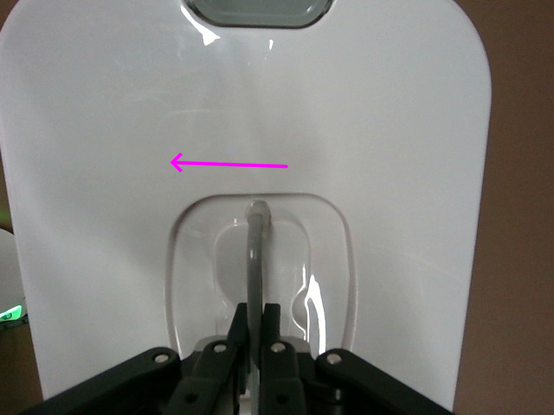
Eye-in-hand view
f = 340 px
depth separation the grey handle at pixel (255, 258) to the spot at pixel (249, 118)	2.2 cm
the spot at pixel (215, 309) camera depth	18.2 cm
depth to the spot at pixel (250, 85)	16.0 cm
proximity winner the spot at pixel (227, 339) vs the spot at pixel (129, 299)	the spot at pixel (227, 339)
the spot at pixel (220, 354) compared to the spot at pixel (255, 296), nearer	the spot at pixel (220, 354)
